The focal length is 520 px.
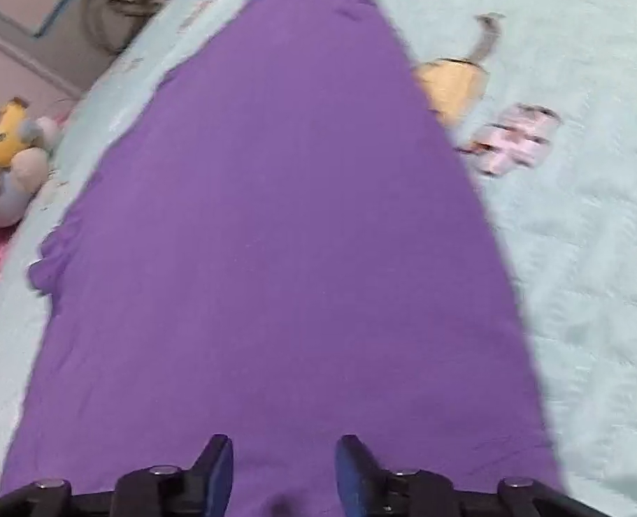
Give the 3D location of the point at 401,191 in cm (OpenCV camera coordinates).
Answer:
(3.1, -2.5, 19.4)

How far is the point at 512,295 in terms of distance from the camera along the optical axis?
13.7 cm

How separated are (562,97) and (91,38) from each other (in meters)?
2.651

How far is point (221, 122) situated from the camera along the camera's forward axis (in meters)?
0.388

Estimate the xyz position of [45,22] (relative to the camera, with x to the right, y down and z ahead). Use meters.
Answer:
(-1.323, -1.231, 2.150)

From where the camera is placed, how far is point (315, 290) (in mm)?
201

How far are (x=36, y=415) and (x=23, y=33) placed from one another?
251.9 centimetres

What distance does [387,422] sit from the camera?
0.145 metres

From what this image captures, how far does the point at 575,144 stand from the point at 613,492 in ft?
0.343

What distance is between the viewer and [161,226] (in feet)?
1.205

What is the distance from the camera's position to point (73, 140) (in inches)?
49.31

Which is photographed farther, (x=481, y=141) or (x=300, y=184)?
(x=300, y=184)

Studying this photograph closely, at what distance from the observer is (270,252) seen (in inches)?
9.39

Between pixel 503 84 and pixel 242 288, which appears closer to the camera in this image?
pixel 503 84

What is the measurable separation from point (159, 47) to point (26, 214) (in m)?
0.680

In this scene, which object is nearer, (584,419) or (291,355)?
(584,419)

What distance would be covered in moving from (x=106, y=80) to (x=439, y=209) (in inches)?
58.19

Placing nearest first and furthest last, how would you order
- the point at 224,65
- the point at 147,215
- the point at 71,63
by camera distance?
the point at 147,215
the point at 224,65
the point at 71,63

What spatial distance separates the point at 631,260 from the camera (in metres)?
0.115

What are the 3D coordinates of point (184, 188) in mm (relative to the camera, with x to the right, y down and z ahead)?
(-97, -53, 370)

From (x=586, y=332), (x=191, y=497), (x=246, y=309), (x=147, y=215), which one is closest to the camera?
(x=191, y=497)

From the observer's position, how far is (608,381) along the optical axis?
0.342 ft

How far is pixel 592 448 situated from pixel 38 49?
2.849 metres
